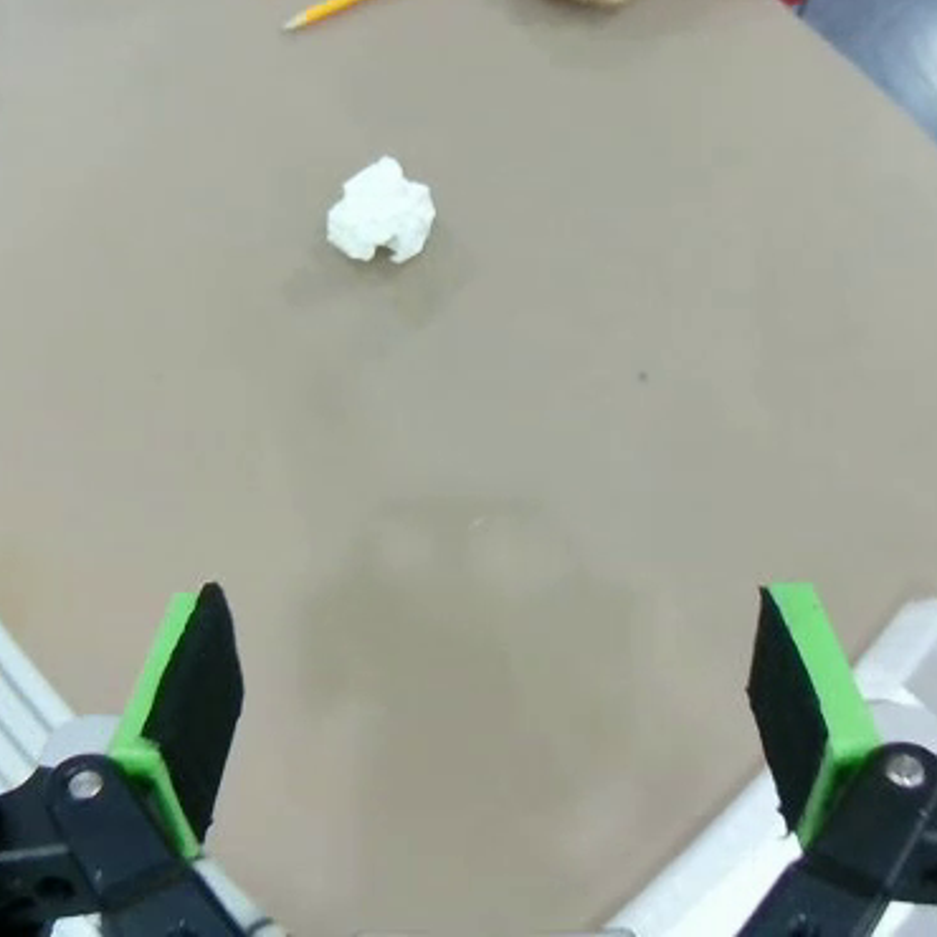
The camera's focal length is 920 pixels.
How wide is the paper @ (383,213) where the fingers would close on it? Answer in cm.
5.2
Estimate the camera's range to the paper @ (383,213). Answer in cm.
46.1
